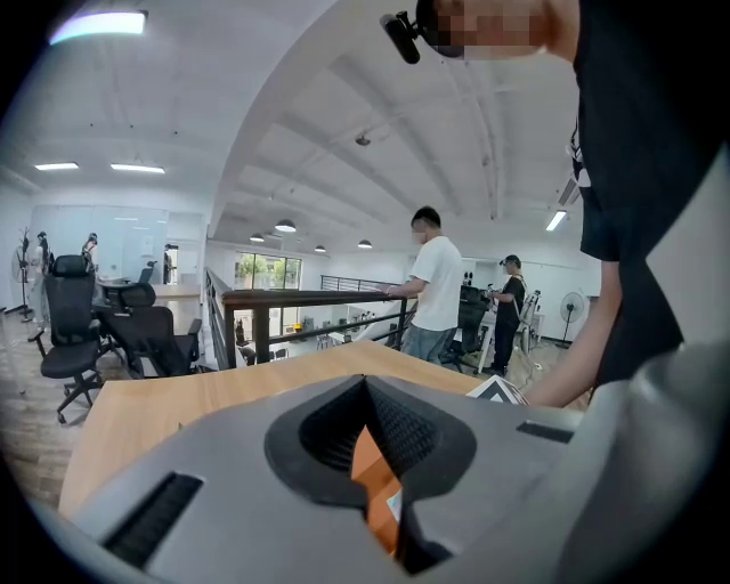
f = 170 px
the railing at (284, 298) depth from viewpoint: 0.79 metres
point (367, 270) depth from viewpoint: 6.87 metres
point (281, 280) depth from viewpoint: 6.33 metres
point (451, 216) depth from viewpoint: 5.39 metres
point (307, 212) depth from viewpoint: 5.69 metres
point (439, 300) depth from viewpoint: 1.25 metres
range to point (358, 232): 7.22 metres
